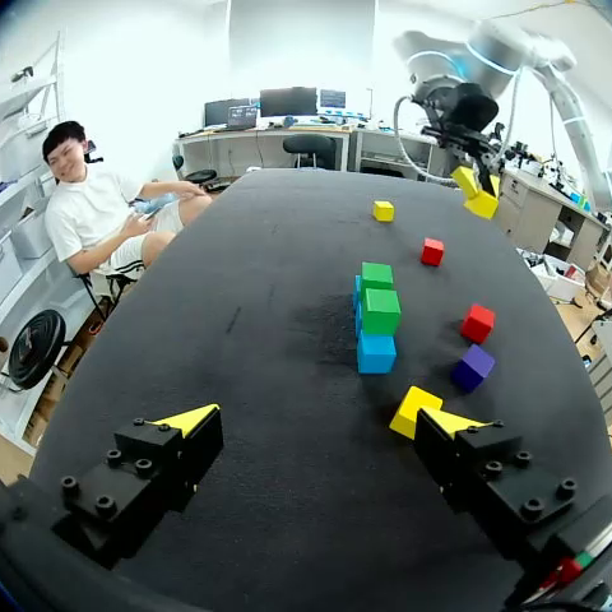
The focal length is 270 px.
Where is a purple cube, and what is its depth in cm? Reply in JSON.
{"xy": [473, 369], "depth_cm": 21.6}
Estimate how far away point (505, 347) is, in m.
0.272
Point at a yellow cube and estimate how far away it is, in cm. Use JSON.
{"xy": [383, 209], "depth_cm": 47.0}
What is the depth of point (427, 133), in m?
0.276
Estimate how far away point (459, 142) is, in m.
0.275
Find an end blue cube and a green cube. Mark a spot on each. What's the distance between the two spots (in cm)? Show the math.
End blue cube: at (376, 349), depth ≈ 23.1 cm
Green cube: at (379, 305), depth ≈ 23.0 cm
Difference across the image ≈ 3.9 cm
Depth difference = 23.1 - 23.0 = 0.1 cm
Total distance = sqrt(difference across the image^2 + depth difference^2) = sqrt(3.9^2 + 0.1^2) = 3.9 cm
